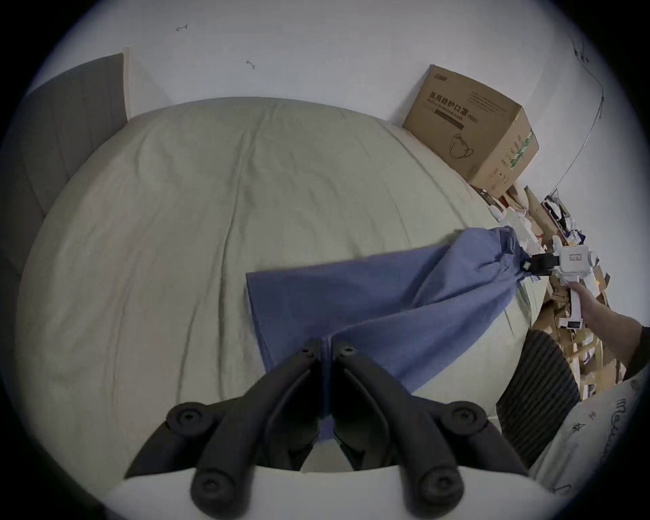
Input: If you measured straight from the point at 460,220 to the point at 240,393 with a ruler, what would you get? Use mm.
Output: 530
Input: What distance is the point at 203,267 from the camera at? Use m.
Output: 0.170
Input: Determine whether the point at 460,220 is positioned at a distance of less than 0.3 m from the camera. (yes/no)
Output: no
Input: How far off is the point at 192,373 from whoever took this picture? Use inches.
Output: 4.6
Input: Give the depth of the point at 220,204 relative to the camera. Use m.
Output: 0.221
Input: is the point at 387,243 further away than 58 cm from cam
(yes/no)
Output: no
